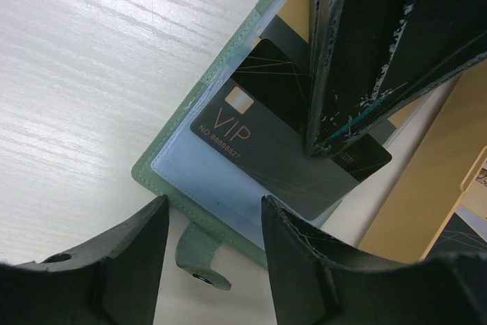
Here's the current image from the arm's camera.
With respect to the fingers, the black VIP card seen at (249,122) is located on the right.
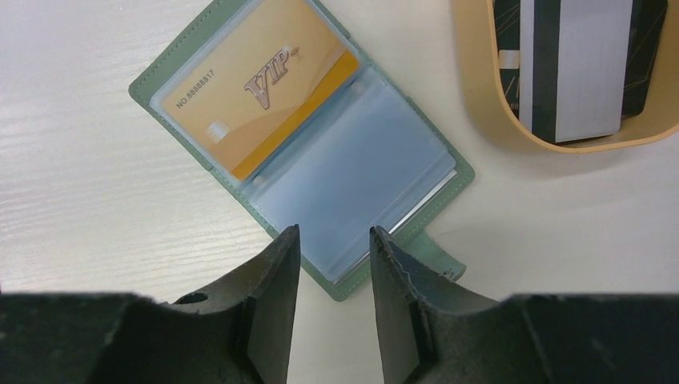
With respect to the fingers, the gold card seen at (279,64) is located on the left.
